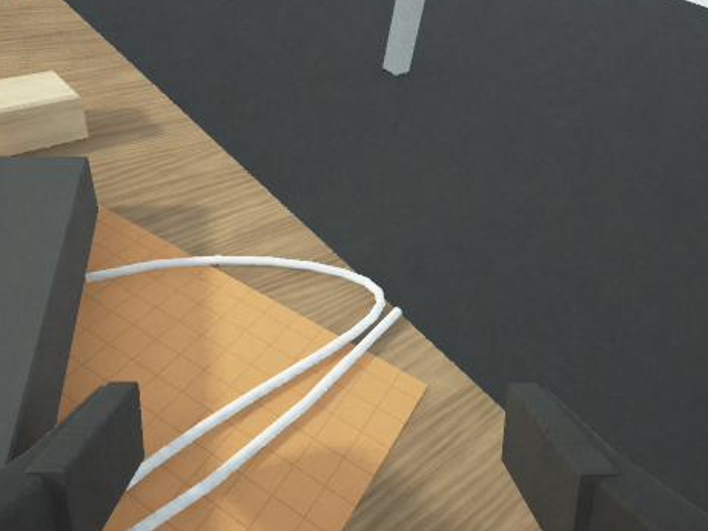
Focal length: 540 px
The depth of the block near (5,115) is 24.1 cm.
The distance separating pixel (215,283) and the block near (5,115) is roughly 13.4 cm.
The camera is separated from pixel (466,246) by 133.8 cm.
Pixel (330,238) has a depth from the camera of 127.9 cm.
